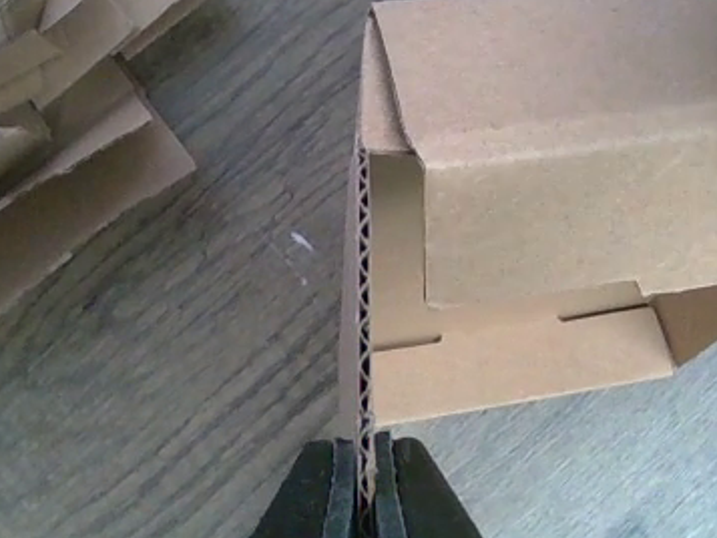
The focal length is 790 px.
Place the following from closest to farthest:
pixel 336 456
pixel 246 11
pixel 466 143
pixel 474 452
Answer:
pixel 336 456 → pixel 466 143 → pixel 474 452 → pixel 246 11

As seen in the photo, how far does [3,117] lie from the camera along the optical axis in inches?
13.25

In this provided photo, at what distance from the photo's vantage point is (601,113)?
118mm

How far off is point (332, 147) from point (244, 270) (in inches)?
2.60

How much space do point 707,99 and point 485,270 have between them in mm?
44

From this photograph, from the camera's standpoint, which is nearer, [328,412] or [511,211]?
[511,211]

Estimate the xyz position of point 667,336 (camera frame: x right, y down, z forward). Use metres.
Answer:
(0.121, 0.026, 0.311)

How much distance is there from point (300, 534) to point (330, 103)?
11.65 inches

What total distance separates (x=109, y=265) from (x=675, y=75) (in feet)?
0.894

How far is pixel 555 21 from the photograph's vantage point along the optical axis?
5.06 inches

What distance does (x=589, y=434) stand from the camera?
32.2 cm

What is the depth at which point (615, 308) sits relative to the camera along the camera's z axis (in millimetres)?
316

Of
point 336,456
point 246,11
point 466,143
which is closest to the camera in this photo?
point 336,456

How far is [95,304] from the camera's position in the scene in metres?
0.340

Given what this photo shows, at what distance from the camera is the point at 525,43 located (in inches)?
4.94

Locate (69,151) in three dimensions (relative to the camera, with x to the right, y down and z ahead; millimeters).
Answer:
(-115, -47, 309)

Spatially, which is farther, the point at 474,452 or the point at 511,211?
the point at 474,452

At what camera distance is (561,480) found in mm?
320

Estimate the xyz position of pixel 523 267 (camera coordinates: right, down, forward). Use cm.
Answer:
(2.8, 0.0, 13.3)

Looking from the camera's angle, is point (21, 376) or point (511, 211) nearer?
point (511, 211)

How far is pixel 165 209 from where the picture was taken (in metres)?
0.345

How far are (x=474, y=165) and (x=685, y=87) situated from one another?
1.47 inches

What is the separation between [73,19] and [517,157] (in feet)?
0.936
